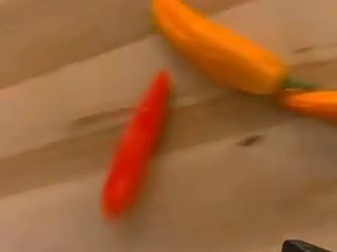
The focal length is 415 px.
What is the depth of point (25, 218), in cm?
17.6
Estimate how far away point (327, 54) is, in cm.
14.2
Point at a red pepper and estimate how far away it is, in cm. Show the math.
Position in the image: (135, 145)
Endpoints: (108, 218), (168, 72)
Apparent size = √((168 − 108)² + (218 − 72)²) = 158 px
True size ≈ 5.9 cm
Distance from the camera = focal length × true size / apparent size = 415 × 5.9 / 158 = 15.5 cm
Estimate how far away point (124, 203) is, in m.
0.16
